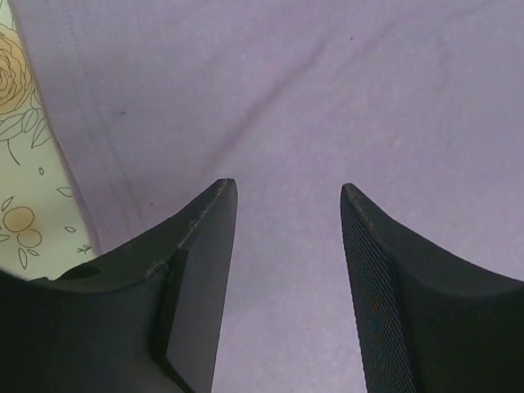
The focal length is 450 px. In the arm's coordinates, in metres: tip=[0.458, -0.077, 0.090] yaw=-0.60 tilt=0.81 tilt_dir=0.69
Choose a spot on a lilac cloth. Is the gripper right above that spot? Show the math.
Lilac cloth: pixel (427, 34)
Going straight down, the gripper lands at: (244, 158)
Error right in the picture ≈ 0.098 m
Error up in the picture ≈ 0.064 m
Picture right, in the arm's axes = (cos(yaw), sin(yaw)) = (cos(-0.60), sin(-0.60)) = (0.825, -0.565)
Picture up, in the arm's axes = (-sin(yaw), cos(yaw)) = (0.565, 0.825)
Move = error right · picture right + error up · picture up = 0.098 · (0.825, -0.565) + 0.064 · (0.565, 0.825) = (0.117, -0.003) m
Goal = tip + move = (0.458, -0.077) + (0.117, -0.003) = (0.575, -0.080) m
Length of the move = √(0.117² + (-0.003)²) = 0.117 m
Lined up (within 0.02 m)? 0.117 ≥ 0.02, so no
